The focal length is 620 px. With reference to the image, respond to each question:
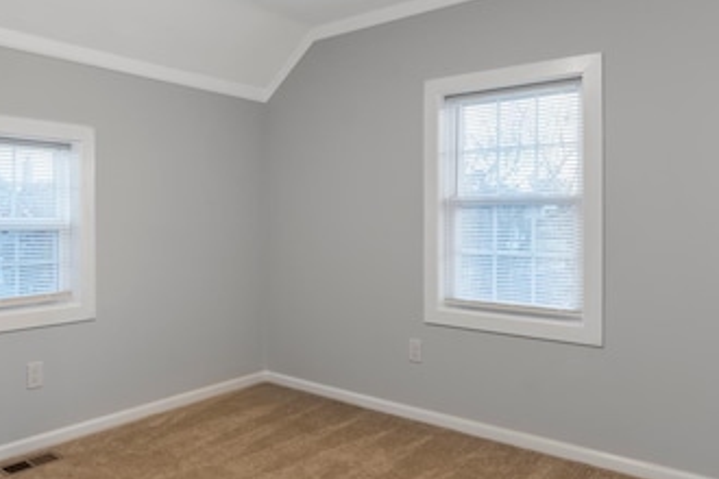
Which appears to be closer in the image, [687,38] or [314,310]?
[687,38]

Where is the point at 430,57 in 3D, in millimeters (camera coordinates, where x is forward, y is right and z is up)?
(3731, 376, 1049)

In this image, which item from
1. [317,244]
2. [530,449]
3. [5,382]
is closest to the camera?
[5,382]

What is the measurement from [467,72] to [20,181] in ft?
8.22

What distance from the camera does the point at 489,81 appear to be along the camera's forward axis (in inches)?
139

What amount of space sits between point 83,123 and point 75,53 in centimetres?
38

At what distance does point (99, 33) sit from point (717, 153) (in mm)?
3047

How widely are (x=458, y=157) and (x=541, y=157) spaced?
18.2 inches

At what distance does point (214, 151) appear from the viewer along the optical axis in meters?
4.09

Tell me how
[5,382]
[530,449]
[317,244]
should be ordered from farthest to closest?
1. [317,244]
2. [530,449]
3. [5,382]

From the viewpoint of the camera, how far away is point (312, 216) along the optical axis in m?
4.24

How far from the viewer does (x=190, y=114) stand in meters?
3.92

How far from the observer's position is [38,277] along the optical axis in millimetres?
3137

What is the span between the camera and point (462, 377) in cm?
365

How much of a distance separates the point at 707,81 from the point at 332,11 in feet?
6.61

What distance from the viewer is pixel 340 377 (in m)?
4.13

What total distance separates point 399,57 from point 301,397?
227 cm

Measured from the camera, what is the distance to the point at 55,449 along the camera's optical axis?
303 cm

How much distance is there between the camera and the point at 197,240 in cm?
398

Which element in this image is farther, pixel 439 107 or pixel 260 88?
pixel 260 88

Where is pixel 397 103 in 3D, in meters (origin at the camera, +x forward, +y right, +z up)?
(3.86, 0.20, 0.82)

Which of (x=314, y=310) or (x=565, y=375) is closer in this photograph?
(x=565, y=375)

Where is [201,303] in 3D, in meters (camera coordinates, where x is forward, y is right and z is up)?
(4.01, -1.07, -0.43)
